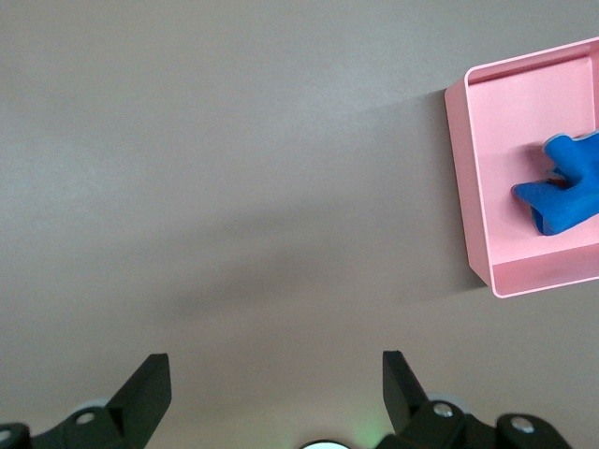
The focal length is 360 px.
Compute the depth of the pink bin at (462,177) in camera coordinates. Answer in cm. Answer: 54.9 cm
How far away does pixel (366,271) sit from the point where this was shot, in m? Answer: 0.617 m
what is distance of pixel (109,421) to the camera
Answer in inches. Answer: 4.1 in
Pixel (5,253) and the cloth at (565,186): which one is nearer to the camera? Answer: The cloth at (565,186)
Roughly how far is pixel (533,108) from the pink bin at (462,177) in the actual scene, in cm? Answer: 15.6 cm
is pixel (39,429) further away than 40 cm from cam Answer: Yes
